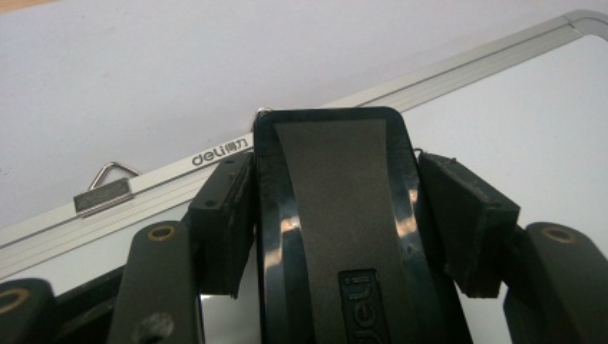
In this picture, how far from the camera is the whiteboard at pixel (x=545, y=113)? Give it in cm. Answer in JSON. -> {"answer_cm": 14.8}
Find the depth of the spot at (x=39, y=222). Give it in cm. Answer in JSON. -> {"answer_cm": 10.4}
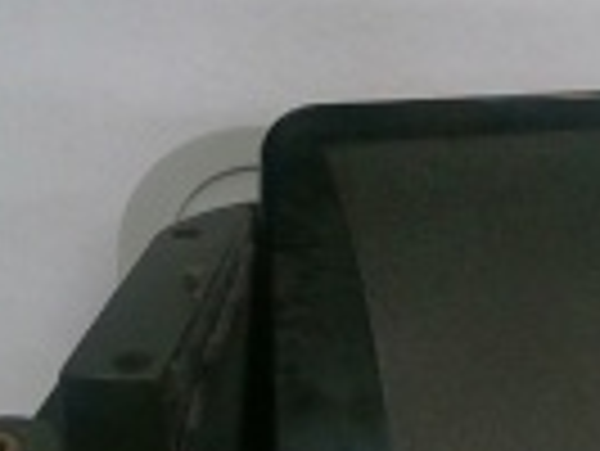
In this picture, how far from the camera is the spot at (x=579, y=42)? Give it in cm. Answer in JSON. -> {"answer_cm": 16.7}
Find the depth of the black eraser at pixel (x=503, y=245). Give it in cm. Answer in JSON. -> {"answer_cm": 8.9}
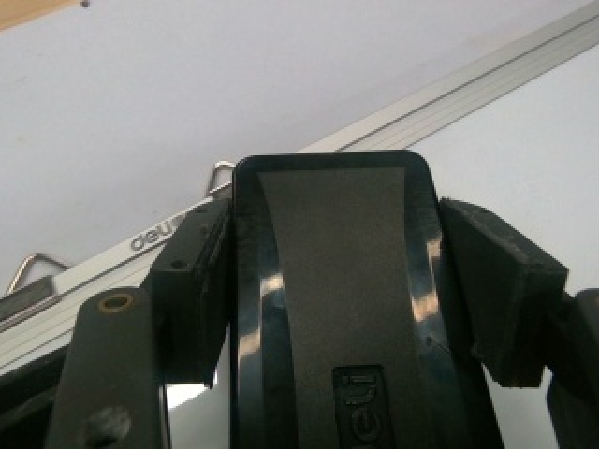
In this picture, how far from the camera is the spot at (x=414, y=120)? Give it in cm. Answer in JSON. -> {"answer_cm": 14.4}
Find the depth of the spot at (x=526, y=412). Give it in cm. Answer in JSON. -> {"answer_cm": 9.6}
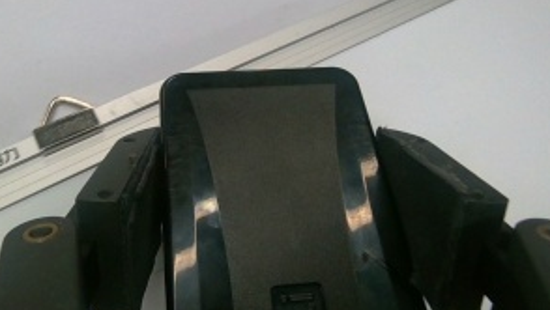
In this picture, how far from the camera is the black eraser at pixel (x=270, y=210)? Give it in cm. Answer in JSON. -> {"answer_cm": 8.1}
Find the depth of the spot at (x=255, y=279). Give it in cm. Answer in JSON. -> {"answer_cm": 7.4}
